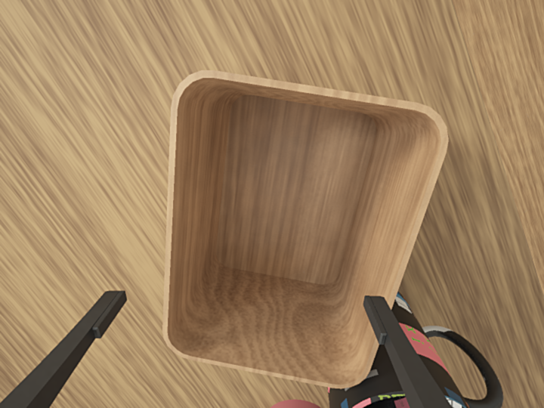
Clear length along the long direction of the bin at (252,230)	18 cm
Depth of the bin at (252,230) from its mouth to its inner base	12 cm
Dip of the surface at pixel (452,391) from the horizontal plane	89 deg
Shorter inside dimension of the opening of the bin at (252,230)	13 cm
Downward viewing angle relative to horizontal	72 deg
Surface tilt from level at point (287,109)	0 deg
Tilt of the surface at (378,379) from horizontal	90 deg
